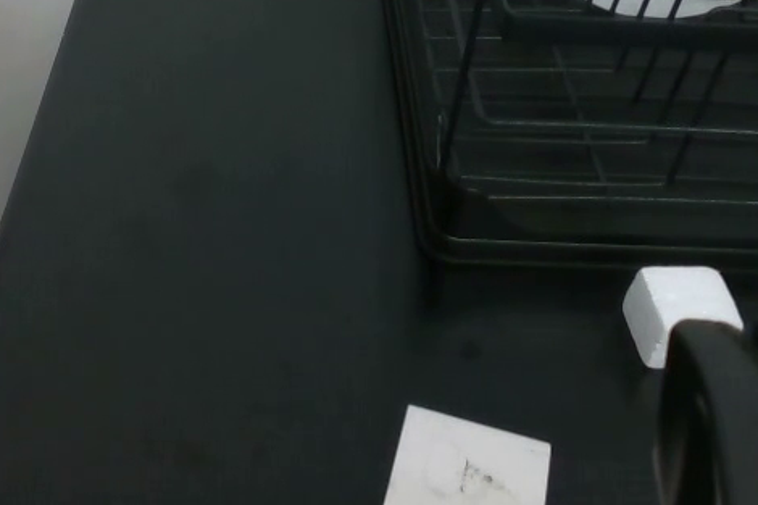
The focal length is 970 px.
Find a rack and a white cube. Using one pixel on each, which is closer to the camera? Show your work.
Rack: at (749, 83), depth ~ 60.1 cm
White cube: at (666, 296), depth ~ 42.4 cm
Depths: 42.4 < 60.1
Closer: white cube
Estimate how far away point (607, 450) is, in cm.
39.4
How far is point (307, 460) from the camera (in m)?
0.377
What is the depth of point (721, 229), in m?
0.482
